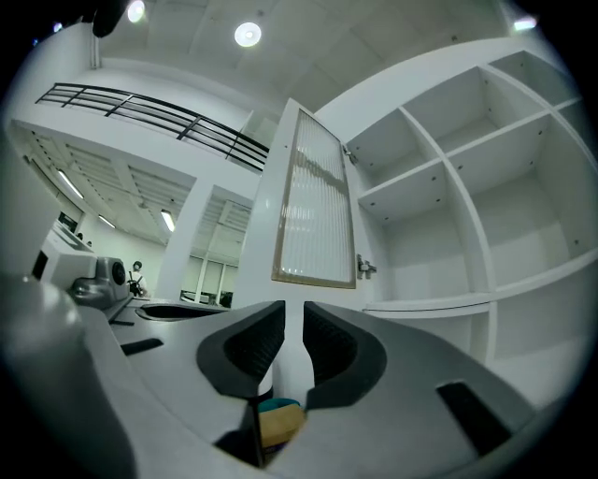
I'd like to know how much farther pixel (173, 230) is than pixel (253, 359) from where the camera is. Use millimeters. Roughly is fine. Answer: 1056 millimetres
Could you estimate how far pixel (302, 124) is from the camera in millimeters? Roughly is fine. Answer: 364 millimetres
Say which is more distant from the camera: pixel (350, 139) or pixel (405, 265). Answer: Pixel (350, 139)
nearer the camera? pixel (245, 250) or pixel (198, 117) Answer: Pixel (245, 250)
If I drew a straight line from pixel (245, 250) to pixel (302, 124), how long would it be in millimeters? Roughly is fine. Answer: 409 millimetres
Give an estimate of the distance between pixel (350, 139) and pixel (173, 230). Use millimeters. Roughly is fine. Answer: 1590 millimetres
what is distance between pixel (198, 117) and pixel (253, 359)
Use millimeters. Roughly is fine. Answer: 3082 millimetres
